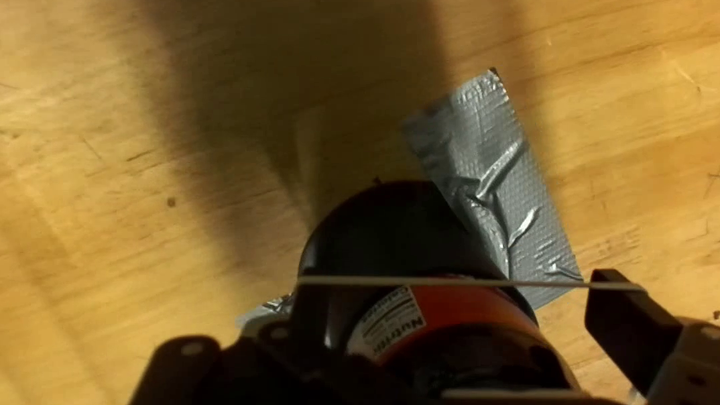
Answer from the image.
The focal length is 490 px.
How far from the camera would you say pixel x=63, y=142 is?
A) 0.063 meters B) 0.115 meters C) 0.384 meters D) 0.210 meters
-> D
What is the depth value of pixel x=493, y=164?
A) 0.237 meters B) 0.504 meters C) 1.075 meters
-> A
What is the depth value of pixel x=312, y=192?
A) 0.231 meters B) 0.119 meters
-> A
Which is nearer to the camera, would you say: pixel x=679, y=159 or pixel x=634, y=353?
A) pixel x=679, y=159 B) pixel x=634, y=353
-> B
What distance is pixel x=271, y=103 from the camera at?
A) 0.129 meters B) 0.215 meters
-> B
How far off is pixel x=230, y=198 from whoever took this picture?
A) 0.227 meters B) 0.474 meters
-> A
How far would I have to move to get from pixel x=312, y=192 to pixel x=679, y=159 in a straight line?
A) 0.395 meters B) 0.087 meters C) 0.186 meters
-> C
